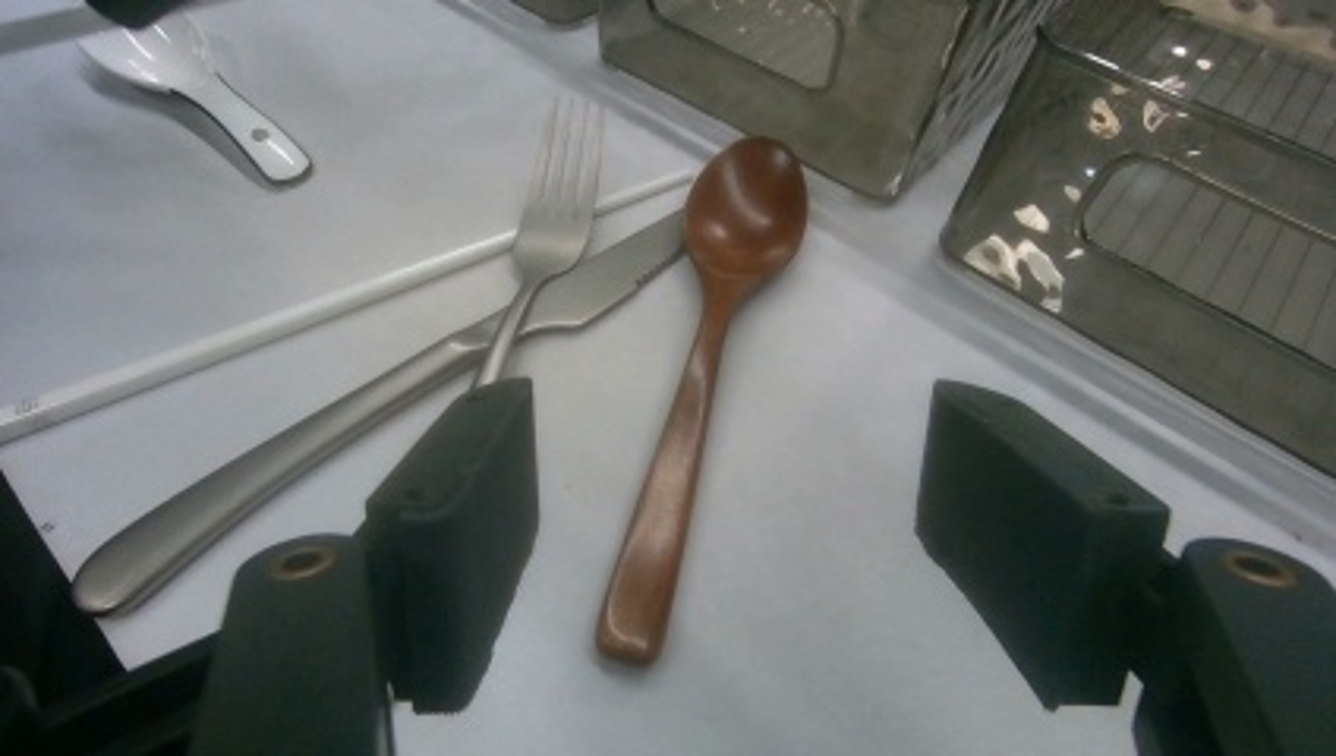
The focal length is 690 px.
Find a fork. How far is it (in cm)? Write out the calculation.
Position in the image: (562, 184)
Endpoints: (516, 241), (577, 258)
Size in pixels = sqrt((577 - 516)^2 + (258 - 241)^2) = 63 px
True size: about 2.2 cm
Distance from the camera = focal length * true size / size in pixels = 690 * 2.2 / 63 = 24.1 cm
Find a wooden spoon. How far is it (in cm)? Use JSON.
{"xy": [745, 225], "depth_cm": 22.1}
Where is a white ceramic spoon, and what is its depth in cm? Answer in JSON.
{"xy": [155, 55], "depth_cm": 27.2}
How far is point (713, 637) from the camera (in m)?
0.162
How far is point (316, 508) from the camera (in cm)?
17.6
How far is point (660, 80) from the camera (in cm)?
28.5
